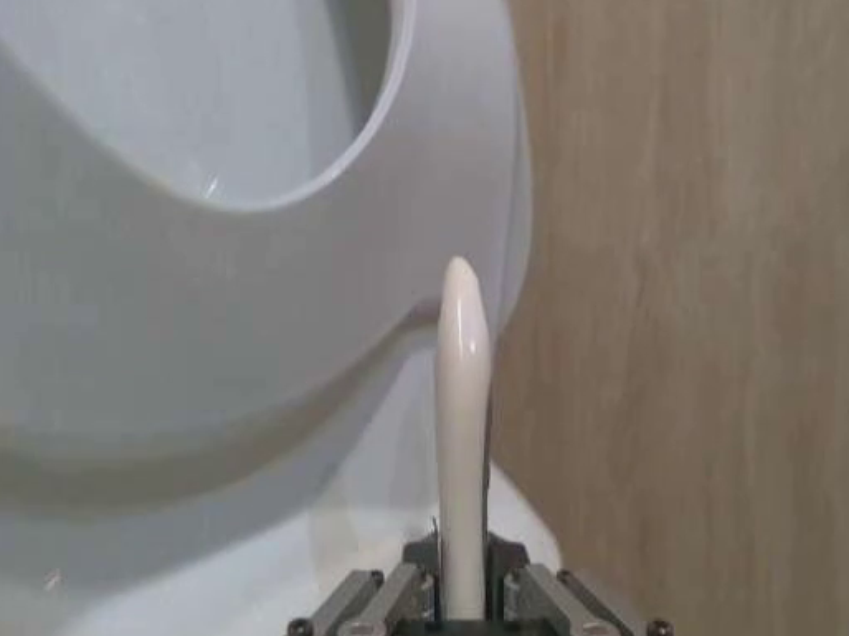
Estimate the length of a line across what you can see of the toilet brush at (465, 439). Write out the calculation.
Physical span ≈ 1.8 cm
Endpoints: (436, 439), (488, 439)
Span in pixels = 488 - 436 = 52 px
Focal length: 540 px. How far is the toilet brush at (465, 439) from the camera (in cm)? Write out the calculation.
Distance = focal length × physical span / span in pixels = 540 × 1.8 / 52 = 18.7 cm
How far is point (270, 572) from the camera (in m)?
0.24
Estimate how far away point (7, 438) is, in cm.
15.8
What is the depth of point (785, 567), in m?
0.50
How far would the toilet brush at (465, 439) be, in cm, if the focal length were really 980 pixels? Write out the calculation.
Distance = focal length × physical span / span in pixels = 980 × 1.8 / 52 = 33.9 cm
